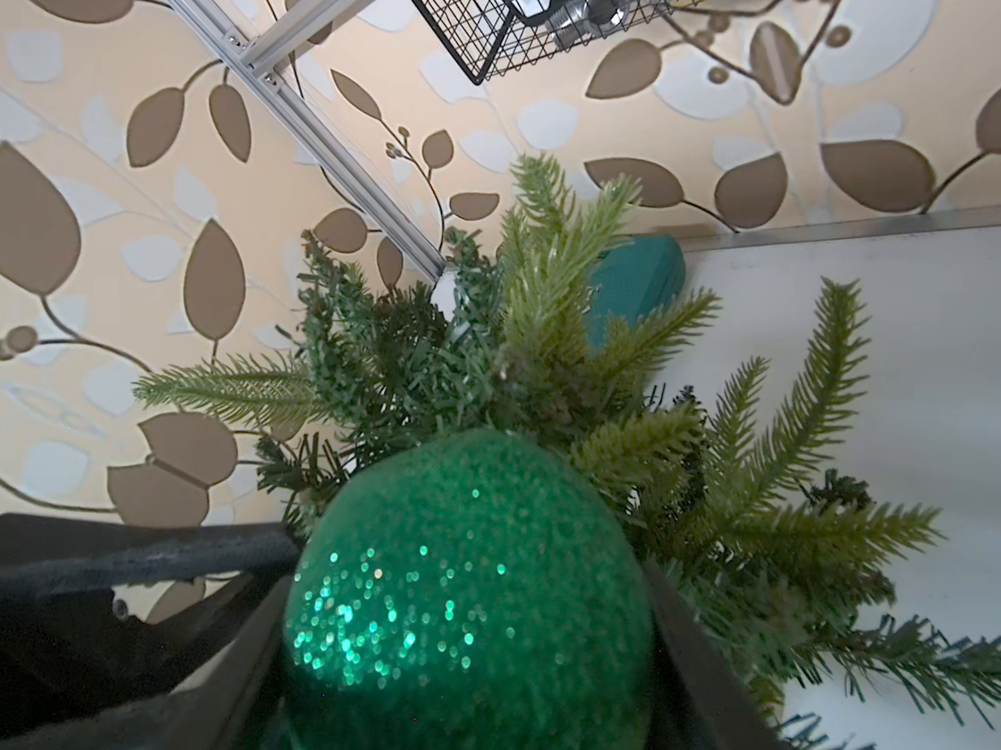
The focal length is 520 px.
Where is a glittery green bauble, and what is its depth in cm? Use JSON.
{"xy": [471, 631], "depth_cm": 6.6}
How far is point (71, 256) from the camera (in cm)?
59.8
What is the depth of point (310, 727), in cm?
6.9
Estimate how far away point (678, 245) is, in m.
0.572
